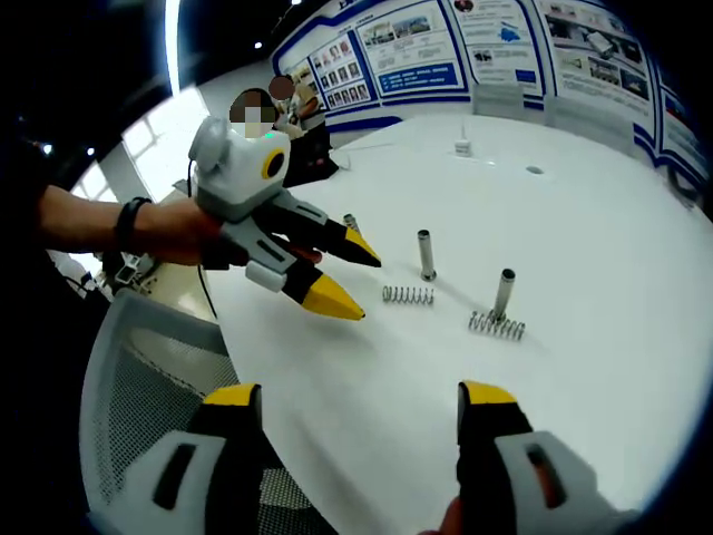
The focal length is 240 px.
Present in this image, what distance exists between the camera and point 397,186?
1.381 ft

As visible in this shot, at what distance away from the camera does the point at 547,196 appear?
28.0 cm

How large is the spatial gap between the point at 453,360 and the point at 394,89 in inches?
113.98

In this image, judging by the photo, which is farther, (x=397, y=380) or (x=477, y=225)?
(x=477, y=225)

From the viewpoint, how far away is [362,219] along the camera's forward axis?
370mm

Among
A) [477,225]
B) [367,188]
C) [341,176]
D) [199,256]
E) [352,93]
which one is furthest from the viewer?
[352,93]

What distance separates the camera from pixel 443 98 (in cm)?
174.3

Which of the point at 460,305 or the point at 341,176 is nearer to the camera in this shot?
the point at 460,305

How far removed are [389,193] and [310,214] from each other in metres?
0.23

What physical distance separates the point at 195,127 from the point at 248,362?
460.9 cm

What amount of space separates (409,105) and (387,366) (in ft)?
9.22

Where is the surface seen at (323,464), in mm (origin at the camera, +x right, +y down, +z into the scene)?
(-29, 149, 140)

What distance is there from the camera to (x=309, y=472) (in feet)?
0.45

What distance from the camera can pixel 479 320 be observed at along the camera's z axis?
0.624 feet

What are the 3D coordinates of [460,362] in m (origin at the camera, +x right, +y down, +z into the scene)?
(0.083, 0.072, 0.172)

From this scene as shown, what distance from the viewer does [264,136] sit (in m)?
0.14

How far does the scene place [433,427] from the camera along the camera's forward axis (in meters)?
0.14

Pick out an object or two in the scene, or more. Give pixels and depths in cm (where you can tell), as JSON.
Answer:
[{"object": "mesh chair", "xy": [134, 379]}, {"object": "pins", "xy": [425, 253], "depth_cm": 21.9}]
